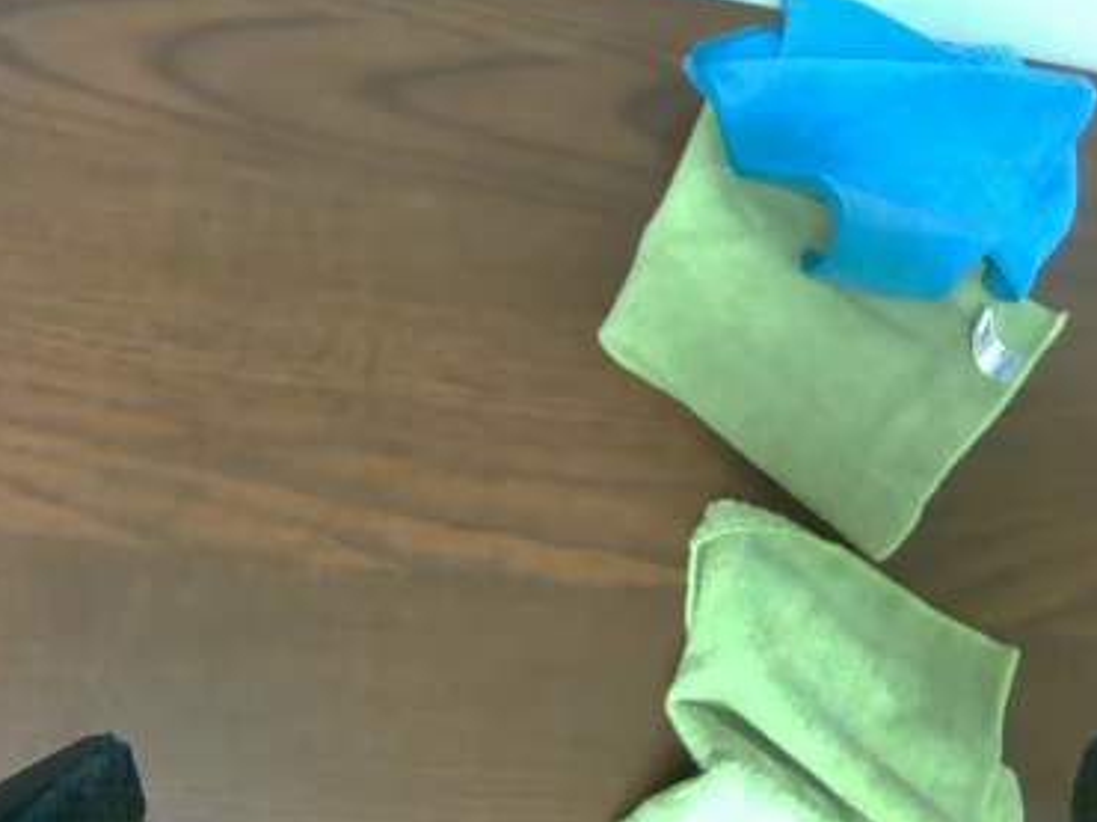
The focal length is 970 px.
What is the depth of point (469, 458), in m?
0.431
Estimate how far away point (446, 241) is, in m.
0.465
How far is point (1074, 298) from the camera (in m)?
0.521
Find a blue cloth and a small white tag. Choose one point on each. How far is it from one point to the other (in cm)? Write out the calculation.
Blue cloth: pixel (908, 126), depth ≈ 48.7 cm
Small white tag: pixel (994, 354), depth ≈ 48.8 cm
Offset across the image ≈ 12.4 cm
Depth offset = 48.8 - 48.7 = 0.1 cm
Distance = sqrt(offset across the image^2 + depth offset^2) = sqrt(12.4^2 + 0.1^2) = 12.4 cm
